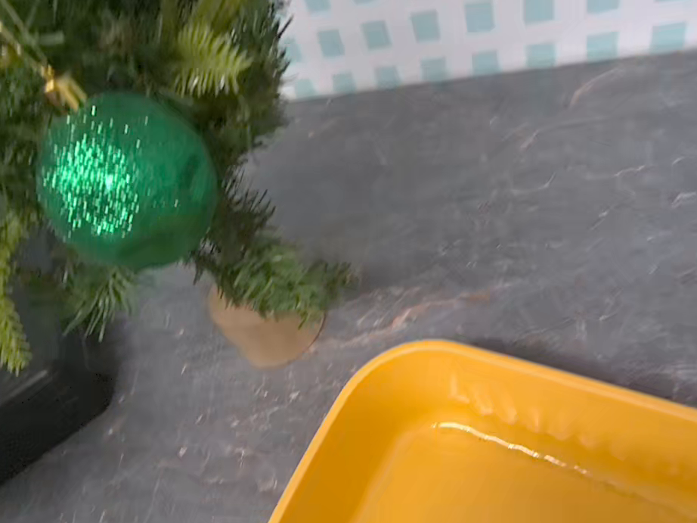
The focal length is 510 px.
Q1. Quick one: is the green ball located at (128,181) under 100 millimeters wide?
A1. Yes

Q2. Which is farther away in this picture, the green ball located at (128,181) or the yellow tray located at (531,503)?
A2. yellow tray

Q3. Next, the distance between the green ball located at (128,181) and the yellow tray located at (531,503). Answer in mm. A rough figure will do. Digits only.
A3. 239

